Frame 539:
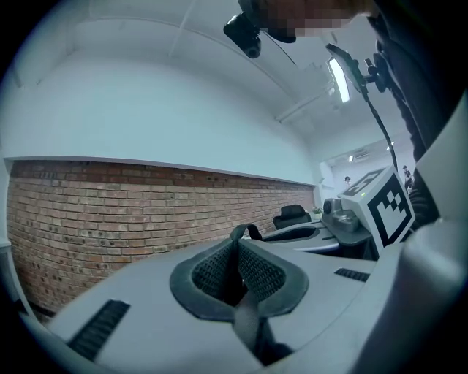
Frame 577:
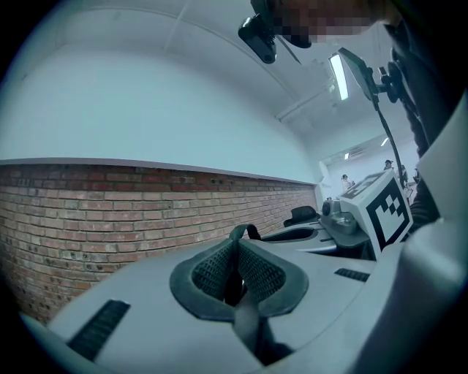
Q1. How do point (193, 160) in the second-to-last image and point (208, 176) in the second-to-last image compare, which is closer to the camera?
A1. The nearer one is point (193, 160) in the second-to-last image.

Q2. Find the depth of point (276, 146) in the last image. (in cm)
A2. Its depth is about 152.7cm.

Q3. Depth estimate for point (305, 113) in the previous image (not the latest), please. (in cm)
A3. Depth: 221.5cm.

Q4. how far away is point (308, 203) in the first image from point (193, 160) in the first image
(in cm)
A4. Somewhere around 278.5cm.

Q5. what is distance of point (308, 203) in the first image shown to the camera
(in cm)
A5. Roughly 245.6cm from the viewpoint.

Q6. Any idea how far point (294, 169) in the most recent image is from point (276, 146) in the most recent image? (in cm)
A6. My estimate is 55.1cm.

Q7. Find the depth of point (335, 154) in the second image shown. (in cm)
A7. I'd estimate 243.4cm.

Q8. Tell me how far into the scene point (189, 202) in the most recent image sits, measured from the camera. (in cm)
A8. About 72.7cm from the camera.

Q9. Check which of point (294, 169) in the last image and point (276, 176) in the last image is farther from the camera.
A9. That's point (294, 169) in the last image.

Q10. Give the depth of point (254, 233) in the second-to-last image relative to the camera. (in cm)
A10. About 12.7cm.

